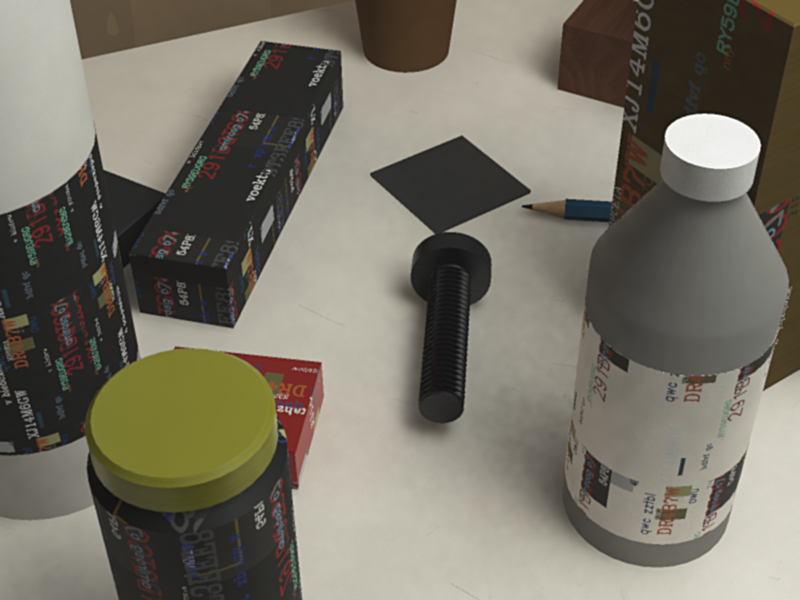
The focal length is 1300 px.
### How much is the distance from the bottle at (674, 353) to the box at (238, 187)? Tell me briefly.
Around 27cm.

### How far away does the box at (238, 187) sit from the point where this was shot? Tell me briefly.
Maybe 63cm.

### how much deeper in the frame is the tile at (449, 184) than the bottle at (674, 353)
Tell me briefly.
Something like 26cm.

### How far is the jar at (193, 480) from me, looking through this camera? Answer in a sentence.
The camera is 37cm from the jar at (193, 480).

